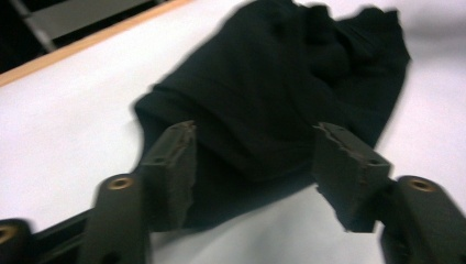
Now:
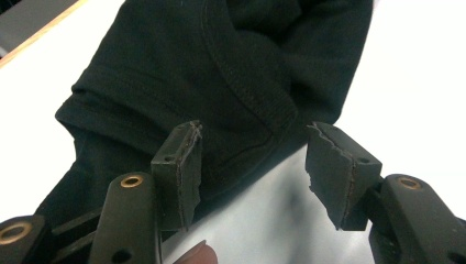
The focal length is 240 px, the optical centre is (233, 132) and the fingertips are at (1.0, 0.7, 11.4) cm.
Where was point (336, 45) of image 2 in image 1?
[374, 101]
